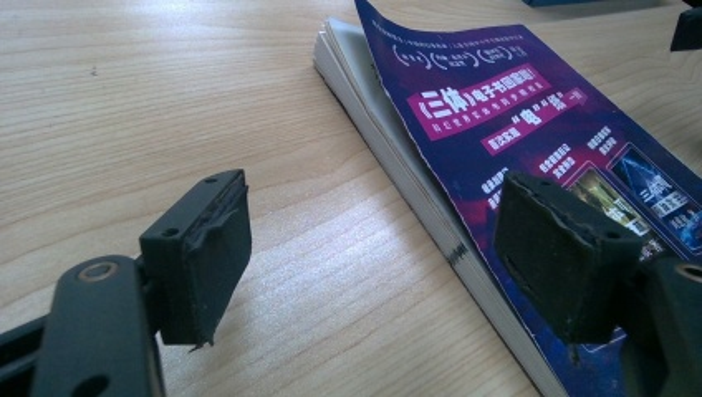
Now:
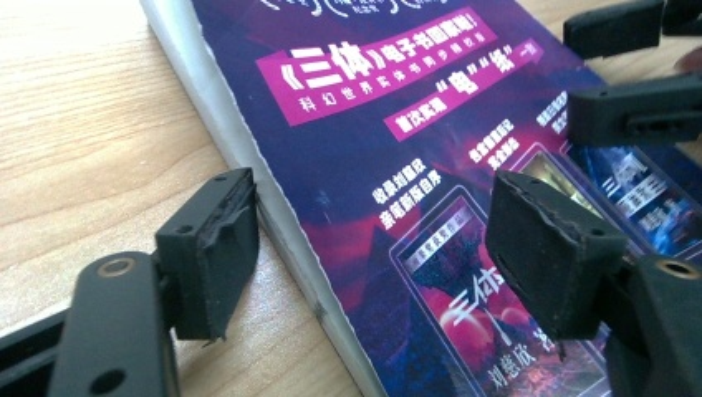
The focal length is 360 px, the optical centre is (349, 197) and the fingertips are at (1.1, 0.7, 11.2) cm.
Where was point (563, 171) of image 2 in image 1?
[609, 181]
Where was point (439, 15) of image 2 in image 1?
[508, 69]
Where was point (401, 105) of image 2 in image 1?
[490, 131]
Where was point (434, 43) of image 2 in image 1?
[507, 89]
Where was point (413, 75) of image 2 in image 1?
[495, 111]
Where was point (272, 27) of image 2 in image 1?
[409, 77]
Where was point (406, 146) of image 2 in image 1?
[497, 159]
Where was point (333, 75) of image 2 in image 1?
[446, 109]
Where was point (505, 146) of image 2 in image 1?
[565, 162]
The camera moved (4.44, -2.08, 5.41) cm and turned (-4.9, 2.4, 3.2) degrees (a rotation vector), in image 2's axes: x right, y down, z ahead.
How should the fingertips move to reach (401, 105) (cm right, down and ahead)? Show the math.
In image 1: (490, 131)
Lens distortion: small
With the camera's turn undone = (490, 131) rotated by (4.9, -2.4, -3.2) degrees = (471, 92)
Parallax in x = 471 - 401 = 70 px
Pixels from centre = 471 - 349 = 122 px
Depth = (focal length * move right - pixels from centre * move ahead) / parallax = (360 * 4.44 - 122 * 5.41) / 70 = (1598.4 - 660.02) / 70 = 938.38 / 70 = 13.4 cm
Right of the camera = (x - centre x) * depth / focal length = (401 - 349) * 13.4 / 360 = 1.9 cm
Down from the camera = (y - centre y) * depth / focal length = (105 - 197) * 13.4 / 360 = -3.4 cm
Offset = (right, down, depth) - fingertips = (1.9, -3.4, 13.4) - (1.1, 0.7, 11.2) = (0.8, -4.1, 2.2) cm
Between the fingers? no
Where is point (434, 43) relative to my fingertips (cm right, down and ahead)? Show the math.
In image 1: (507, 89)
Lens distortion: small
With the camera's turn undone = (507, 89) rotated by (4.9, -2.4, -3.2) degrees = (487, 48)
Parallax in x = 487 - 434 = 53 px
Pixels from centre = 487 - 349 = 138 px
Depth = (focal length * move right - pixels from centre * move ahead) / parallax = (360 * 4.44 - 138 * 5.41) / 53 = (1598.4 - 746.58) / 53 = 851.82 / 53 = 16.1 cm
Right of the camera = (x - centre x) * depth / focal length = (434 - 349) * 16.1 / 360 = 3.8 cm
Down from the camera = (y - centre y) * depth / focal length = (43 - 197) * 16.1 / 360 = -6.9 cm
Offset = (right, down, depth) - fingertips = (3.8, -6.9, 16.1) - (1.1, 0.7, 11.2) = (2.7, -7.6, 4.9) cm
Between the fingers? no
